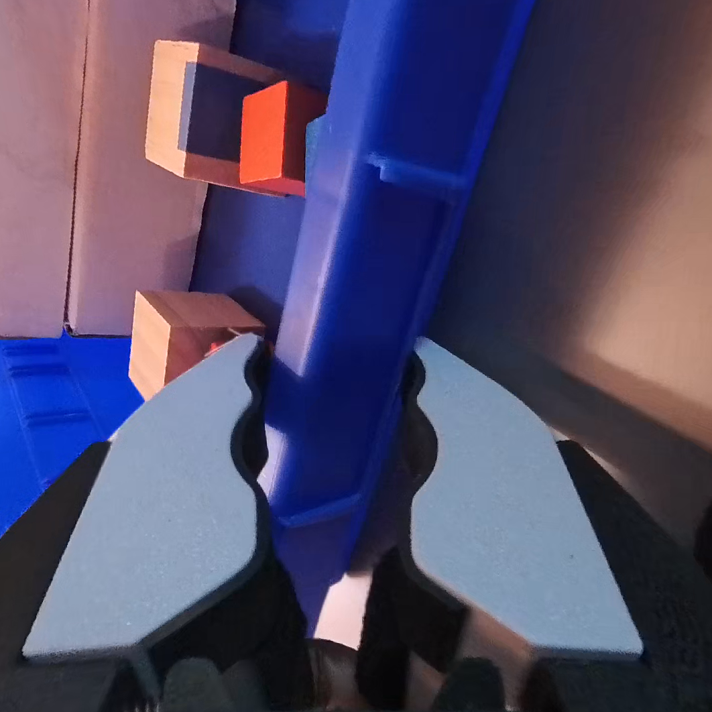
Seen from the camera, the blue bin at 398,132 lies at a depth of 9.5cm.
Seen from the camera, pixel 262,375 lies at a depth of 11.9cm.
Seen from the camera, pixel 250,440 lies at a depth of 9.8cm.
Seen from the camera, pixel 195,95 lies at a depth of 16.4cm.
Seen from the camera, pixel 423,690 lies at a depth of 15.0cm.
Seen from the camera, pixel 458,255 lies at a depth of 14.1cm.
